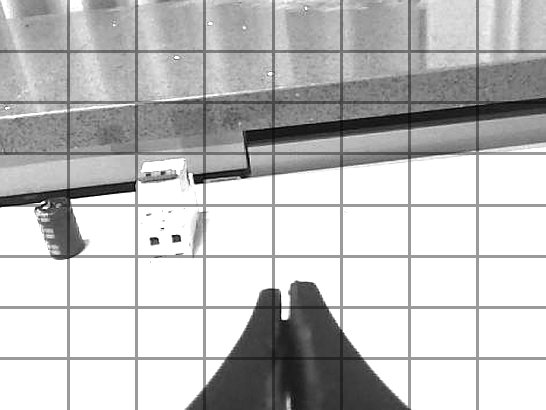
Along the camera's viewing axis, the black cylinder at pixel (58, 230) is 19.2 inches out.
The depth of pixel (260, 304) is 4.0 inches.
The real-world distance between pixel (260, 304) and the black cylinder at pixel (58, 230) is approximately 16.6 inches.
